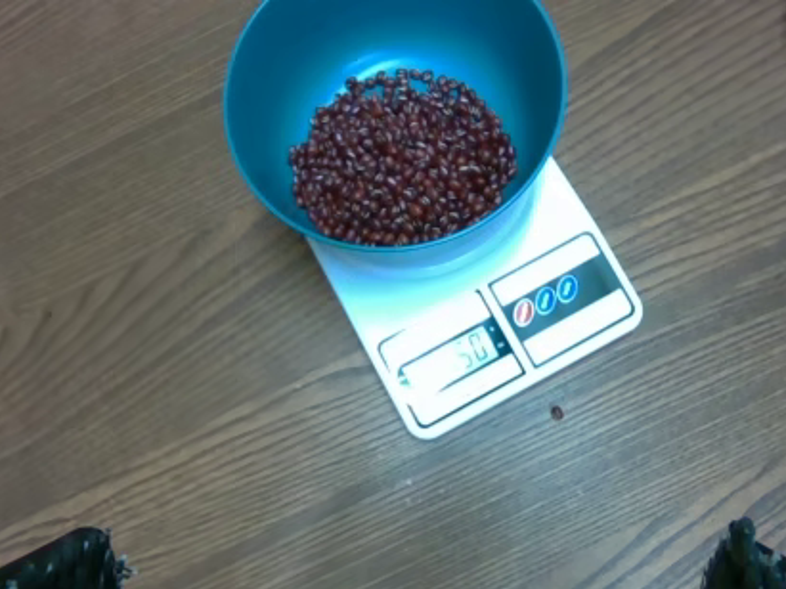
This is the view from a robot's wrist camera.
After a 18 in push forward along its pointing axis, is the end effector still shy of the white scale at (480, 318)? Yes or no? No
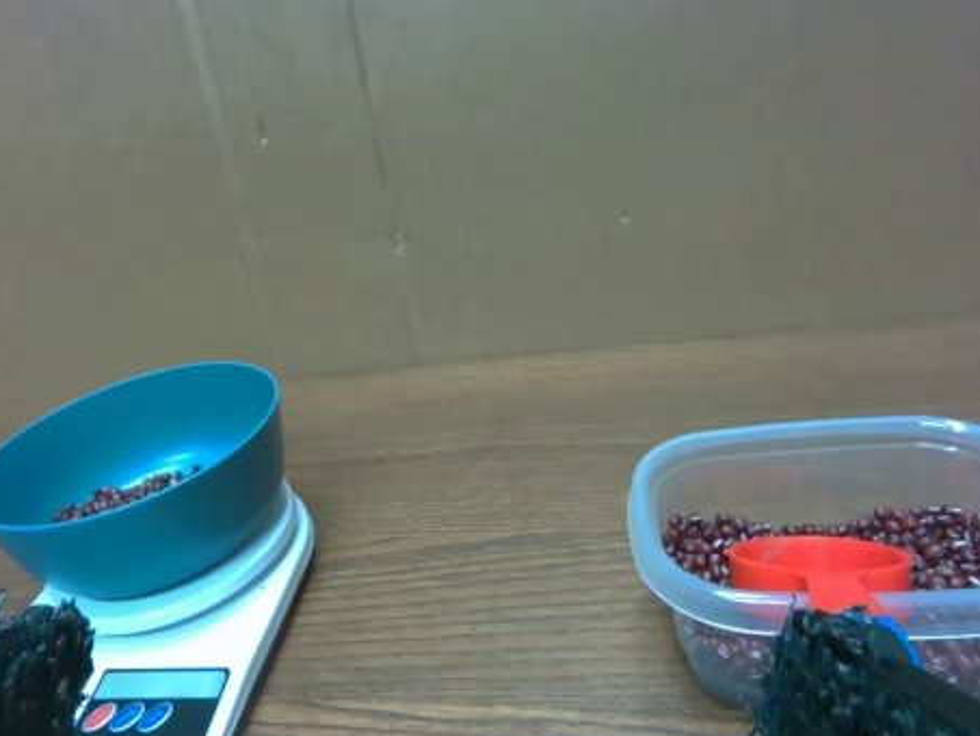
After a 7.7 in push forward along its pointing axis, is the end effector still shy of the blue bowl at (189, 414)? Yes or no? Yes
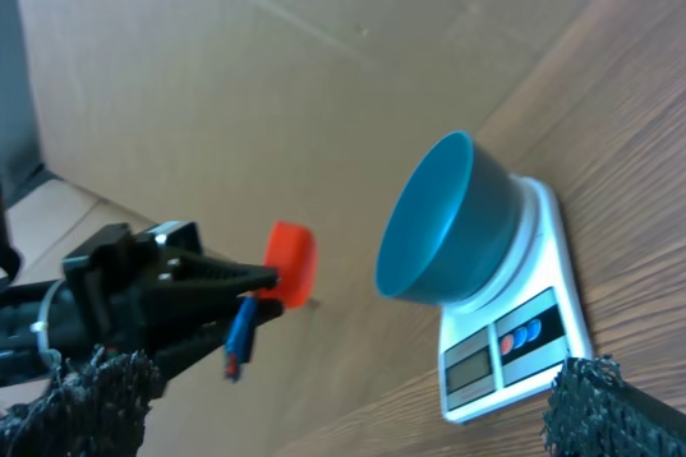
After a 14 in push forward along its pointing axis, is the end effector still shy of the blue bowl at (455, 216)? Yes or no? No
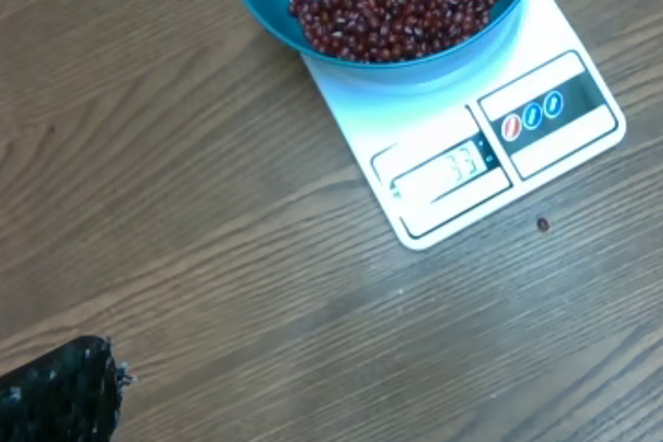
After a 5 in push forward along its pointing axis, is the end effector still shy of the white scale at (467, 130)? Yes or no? Yes
